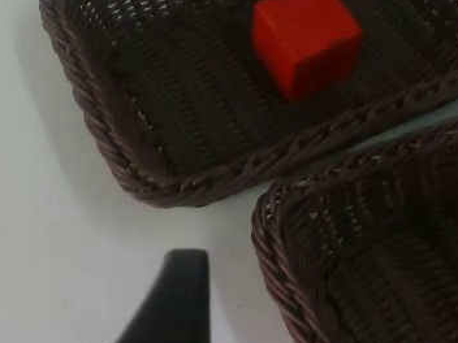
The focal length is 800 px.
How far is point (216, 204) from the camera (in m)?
0.492
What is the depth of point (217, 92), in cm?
52.2
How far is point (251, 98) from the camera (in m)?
0.519
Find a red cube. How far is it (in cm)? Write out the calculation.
Position in the image: (305, 31)
Opposite edges: (262, 59), (351, 15)
Size in the image = √((351 - 262)² + (59 - 15)²) = 99 px
Physical size ≈ 6.4 cm
Distance = focal length · physical size / size in the image = 800 · 6.4 / 99 = 51.7 cm
